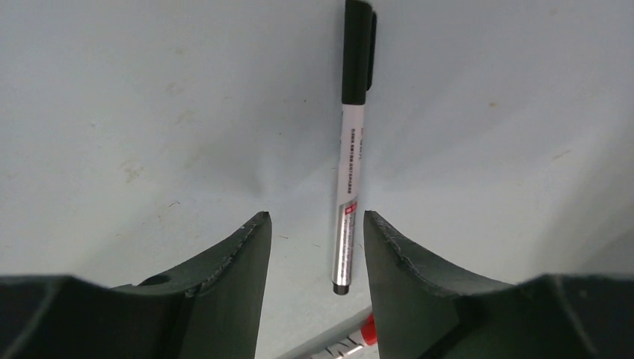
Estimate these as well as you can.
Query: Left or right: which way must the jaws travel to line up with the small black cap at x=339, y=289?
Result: right
